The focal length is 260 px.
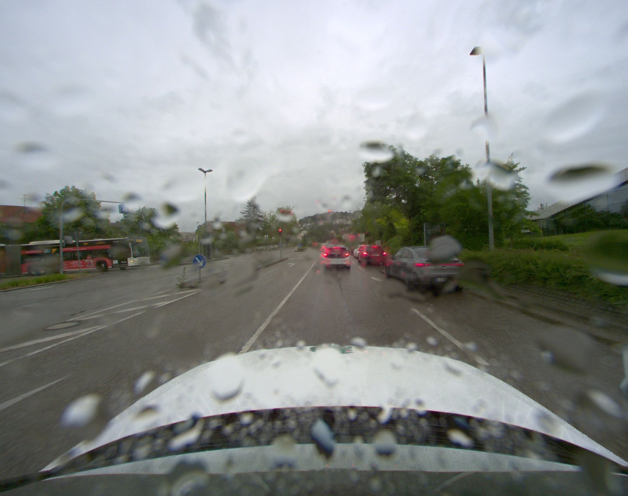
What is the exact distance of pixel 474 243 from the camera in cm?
1379

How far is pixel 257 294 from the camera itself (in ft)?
28.4

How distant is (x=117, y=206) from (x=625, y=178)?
243 feet

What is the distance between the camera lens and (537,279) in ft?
23.8

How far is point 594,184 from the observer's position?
152ft

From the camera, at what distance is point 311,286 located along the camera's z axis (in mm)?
10070

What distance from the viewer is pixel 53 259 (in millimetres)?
24935

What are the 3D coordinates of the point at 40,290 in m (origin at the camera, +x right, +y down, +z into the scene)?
(-11.03, 1.70, 11.34)

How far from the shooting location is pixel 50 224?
3723 centimetres

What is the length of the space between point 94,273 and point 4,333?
53.5 ft

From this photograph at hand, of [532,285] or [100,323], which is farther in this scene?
[532,285]

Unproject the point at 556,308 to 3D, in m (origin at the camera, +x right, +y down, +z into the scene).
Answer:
(5.67, 1.40, 5.85)

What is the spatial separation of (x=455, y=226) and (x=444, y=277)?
333 inches

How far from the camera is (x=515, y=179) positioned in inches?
1031

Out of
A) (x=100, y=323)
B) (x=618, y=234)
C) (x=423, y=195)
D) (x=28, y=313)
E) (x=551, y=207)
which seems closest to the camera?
(x=100, y=323)

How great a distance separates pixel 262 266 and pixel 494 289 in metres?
13.8

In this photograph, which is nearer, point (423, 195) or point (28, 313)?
point (28, 313)

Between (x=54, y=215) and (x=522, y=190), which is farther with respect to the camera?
(x=54, y=215)

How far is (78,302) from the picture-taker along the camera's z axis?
8.28m

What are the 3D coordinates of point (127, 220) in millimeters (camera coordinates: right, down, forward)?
(-55181, -8129, 81503)

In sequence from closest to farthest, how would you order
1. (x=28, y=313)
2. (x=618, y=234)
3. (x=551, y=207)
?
(x=28, y=313) → (x=618, y=234) → (x=551, y=207)

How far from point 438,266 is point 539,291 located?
2655 mm

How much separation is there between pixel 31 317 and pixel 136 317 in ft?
8.67
